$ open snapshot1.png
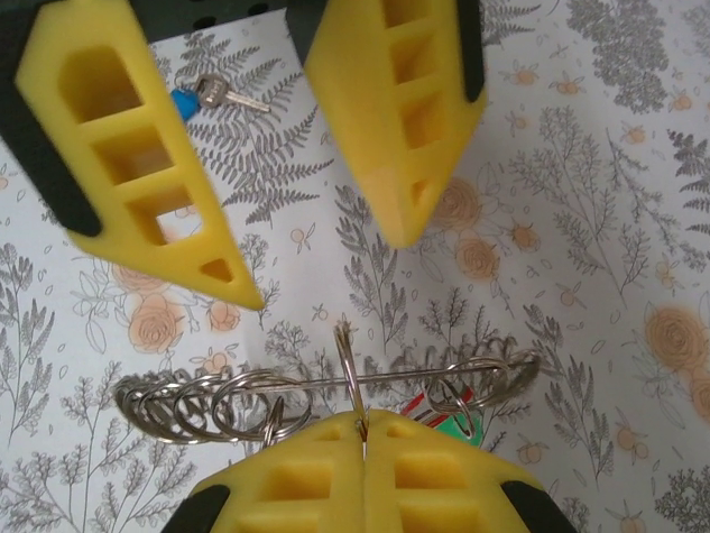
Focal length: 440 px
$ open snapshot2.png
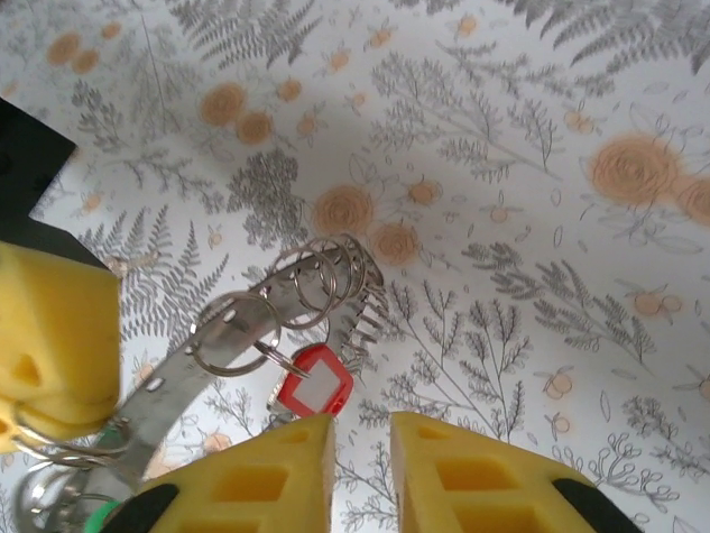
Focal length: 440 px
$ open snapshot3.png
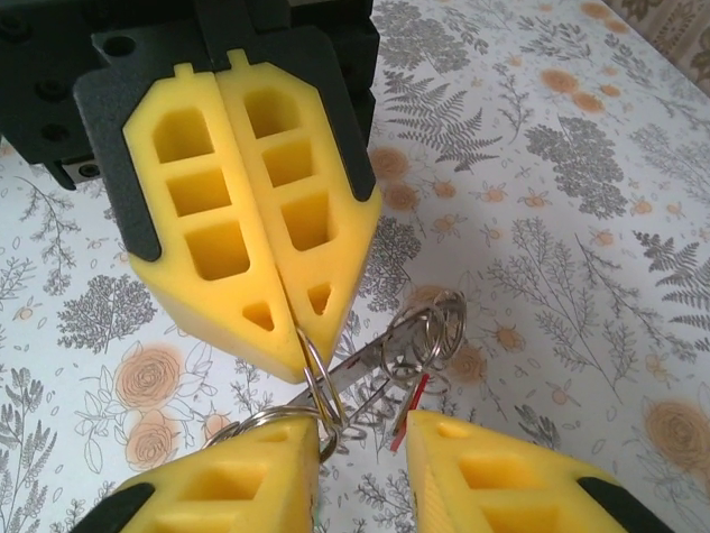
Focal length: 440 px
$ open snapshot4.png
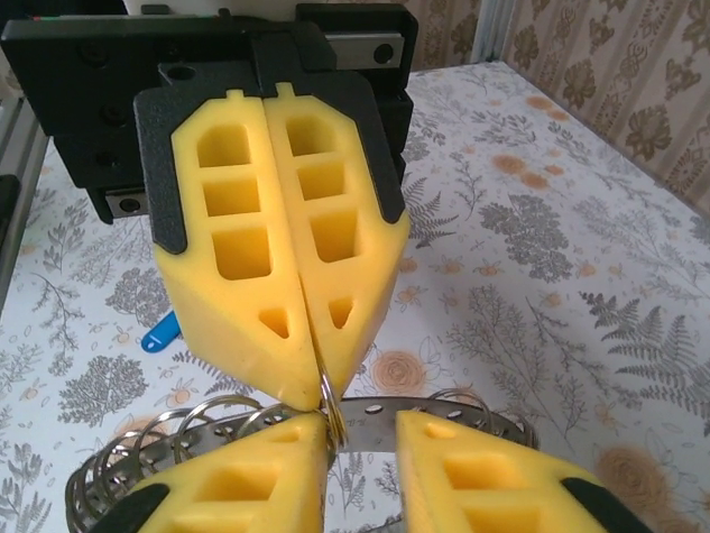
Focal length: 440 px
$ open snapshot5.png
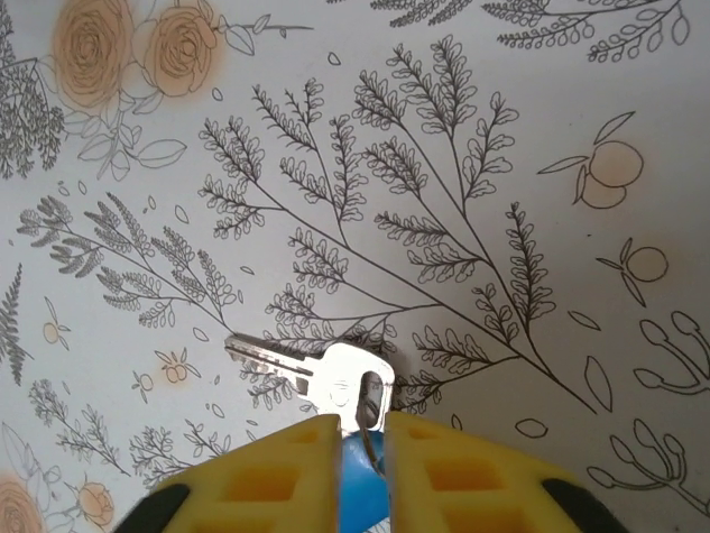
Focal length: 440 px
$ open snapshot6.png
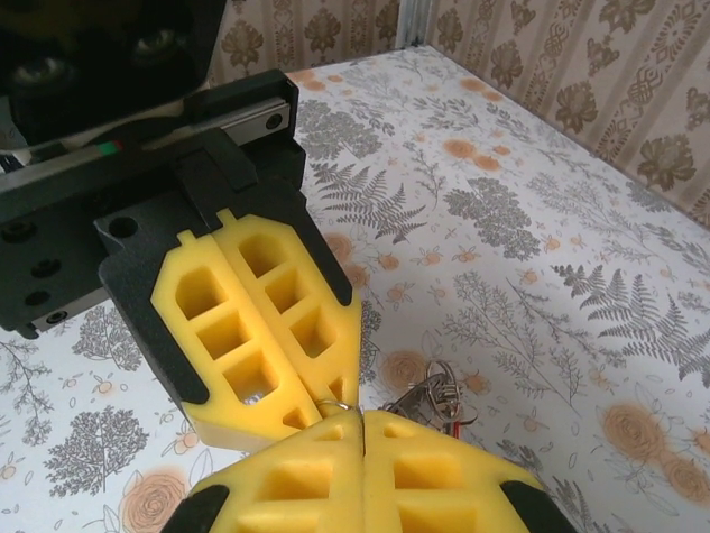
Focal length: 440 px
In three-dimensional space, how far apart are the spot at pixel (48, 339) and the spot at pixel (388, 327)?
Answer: ~27.6 centimetres
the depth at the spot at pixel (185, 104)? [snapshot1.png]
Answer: ~28.5 centimetres
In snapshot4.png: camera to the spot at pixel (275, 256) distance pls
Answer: ~8.4 centimetres
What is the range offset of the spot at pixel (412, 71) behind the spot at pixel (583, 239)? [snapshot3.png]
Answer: ~11.1 centimetres
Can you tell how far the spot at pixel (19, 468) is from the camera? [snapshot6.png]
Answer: ~28.7 centimetres
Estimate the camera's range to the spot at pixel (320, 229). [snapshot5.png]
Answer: ~11.4 centimetres
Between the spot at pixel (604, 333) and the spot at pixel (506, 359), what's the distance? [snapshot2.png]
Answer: ~5.1 centimetres
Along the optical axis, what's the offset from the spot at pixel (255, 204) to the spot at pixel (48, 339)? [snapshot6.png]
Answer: ~23.7 centimetres
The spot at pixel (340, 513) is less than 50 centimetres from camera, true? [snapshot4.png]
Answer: yes
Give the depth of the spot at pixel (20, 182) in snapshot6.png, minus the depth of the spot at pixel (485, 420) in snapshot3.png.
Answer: -17.6 centimetres
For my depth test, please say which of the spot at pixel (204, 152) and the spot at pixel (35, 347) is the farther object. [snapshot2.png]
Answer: the spot at pixel (204, 152)
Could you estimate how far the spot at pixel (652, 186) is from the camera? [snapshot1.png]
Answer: ~31.7 centimetres
